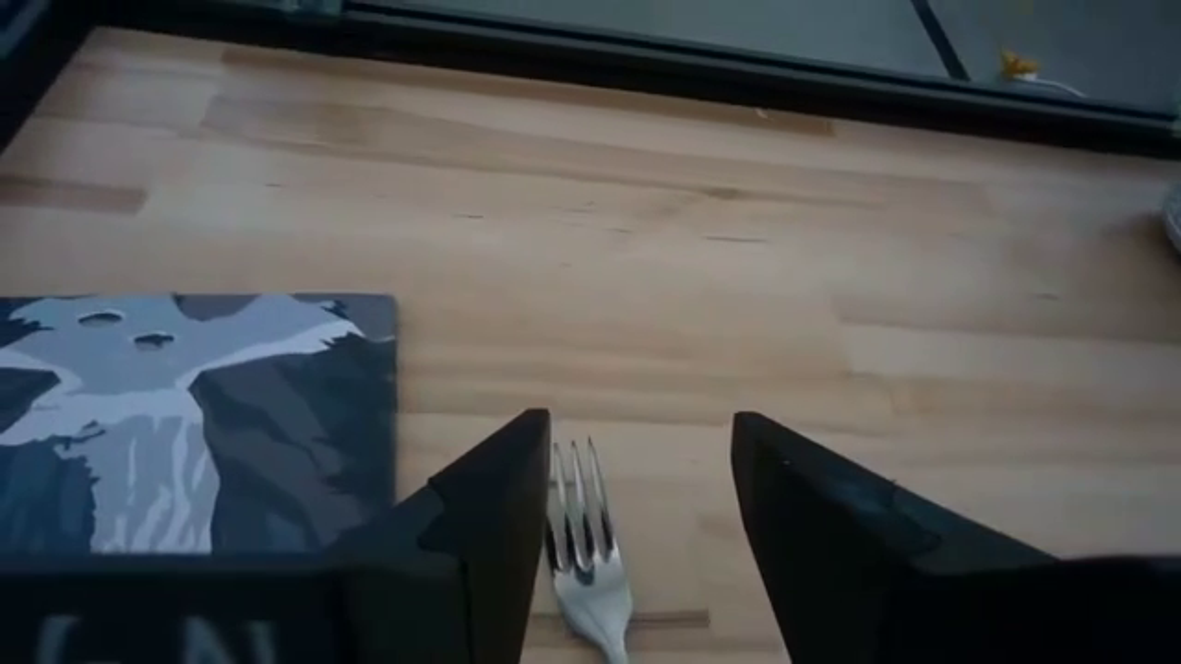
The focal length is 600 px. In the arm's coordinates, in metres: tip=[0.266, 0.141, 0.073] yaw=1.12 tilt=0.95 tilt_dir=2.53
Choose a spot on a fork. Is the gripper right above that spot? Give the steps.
Fork: pixel (576, 508)
Going straight down, the gripper lands at: (571, 550)
Error right in the image ≈ 0.001 m
Error up in the image ≈ 0.013 m
Image right, in the arm's axes = (cos(yaw), sin(yaw)) = (cos(1.12), sin(1.12)) = (0.436, 0.900)
Image up, in the arm's axes = (-sin(yaw), cos(yaw)) = (-0.900, 0.436)
Move = error right * image right + error up * image up = 0.001 * (0.436, 0.900) + 0.013 * (-0.900, 0.436) = (-0.011, 0.007) m
Goal = tip + move = (0.266, 0.141) + (-0.011, 0.007) = (0.255, 0.148) m
Length of the move = sqrt((-0.011)^2 + 0.007^2) = 0.013 m
Lined up (within 0.02 m)? 0.013 < 0.02, so yes
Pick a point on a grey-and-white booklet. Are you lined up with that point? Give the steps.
Grey-and-white booklet: pixel (176, 415)
Going straight down, the gripper lands at: (571, 550)
Error right in the image ≈ -0.116 m
Error up in the image ≈ 0.029 m
Image right, in the arm's axes = (cos(yaw), sin(yaw)) = (cos(1.12), sin(1.12)) = (0.436, 0.900)
Image up, in the arm's axes = (-sin(yaw), cos(yaw)) = (-0.900, 0.436)
Move = error right * image right + error up * image up = -0.116 * (0.436, 0.900) + 0.029 * (-0.900, 0.436) = (-0.077, -0.092) m
Goal = tip + move = (0.266, 0.141) + (-0.077, -0.092) = (0.189, 0.049) m
Length of the move = sqrt((-0.077)^2 + (-0.092)^2) = 0.120 m
Lined up (within 0.02 m)? 0.120 >= 0.02, so no
